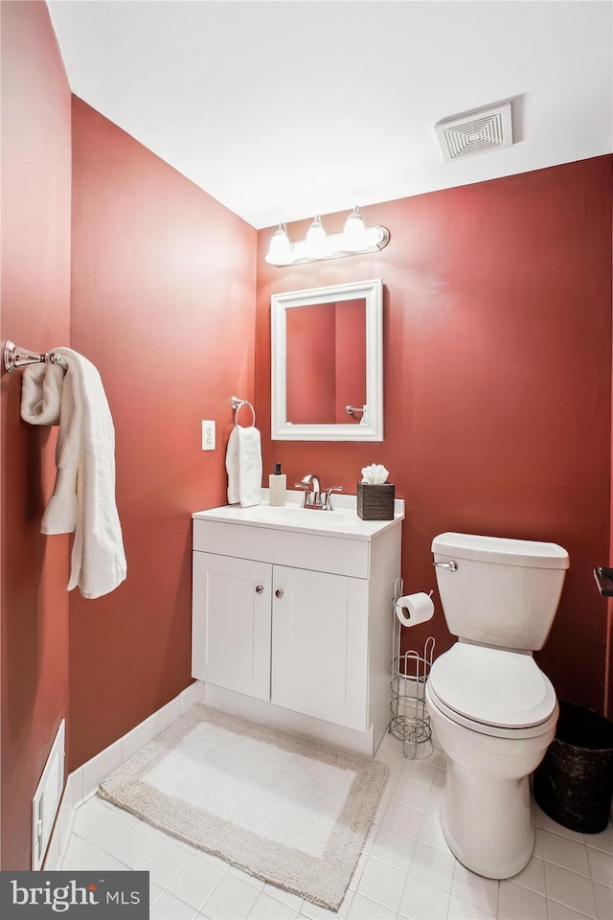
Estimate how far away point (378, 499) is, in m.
1.82
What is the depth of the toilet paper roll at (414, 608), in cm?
161.7
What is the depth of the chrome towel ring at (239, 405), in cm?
220.7
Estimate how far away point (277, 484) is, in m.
2.13
